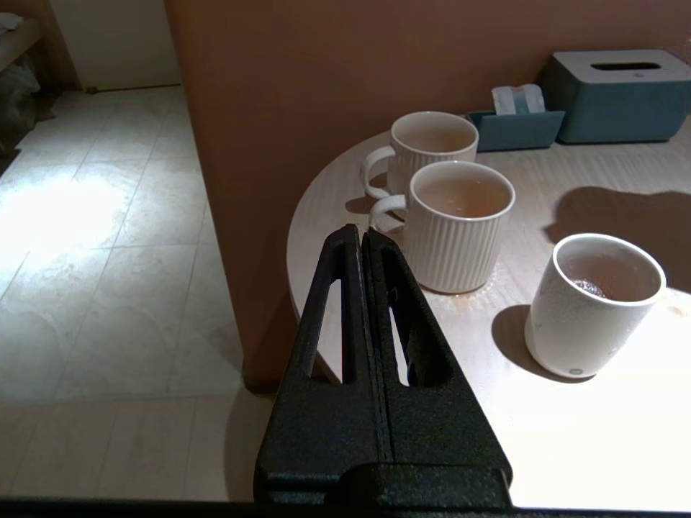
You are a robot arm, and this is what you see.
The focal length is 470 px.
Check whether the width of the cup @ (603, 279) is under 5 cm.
No.
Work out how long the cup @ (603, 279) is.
11.6 cm.
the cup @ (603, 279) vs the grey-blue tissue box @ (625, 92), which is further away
The grey-blue tissue box.
